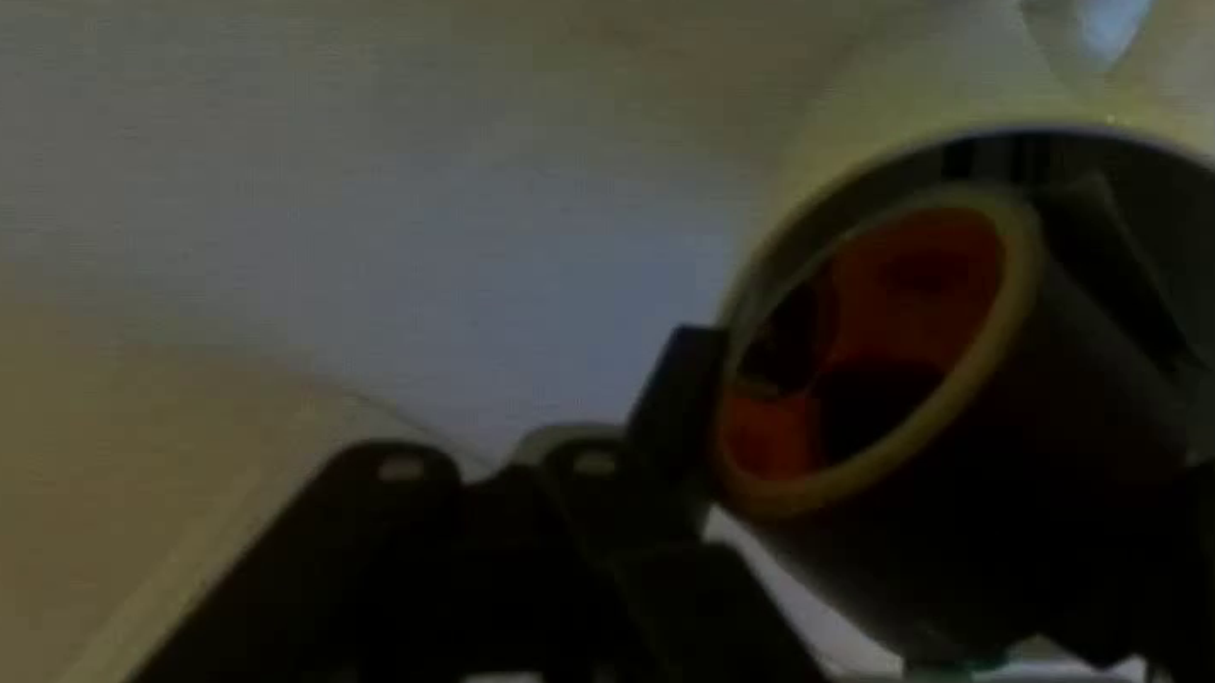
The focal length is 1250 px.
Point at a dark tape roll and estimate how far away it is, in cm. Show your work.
Position in the image: (935, 533)
Opposite edges: (816, 589), (1087, 294)
Apparent span = sqrt((1087 - 816)**2 + (589 - 294)**2) = 401 px
Real span ~ 4.3 cm
Depth = focal length * real span / apparent span = 1250 * 4.3 / 401 = 13.4 cm
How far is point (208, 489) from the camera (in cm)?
33.8
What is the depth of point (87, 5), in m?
0.288
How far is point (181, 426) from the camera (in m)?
0.332
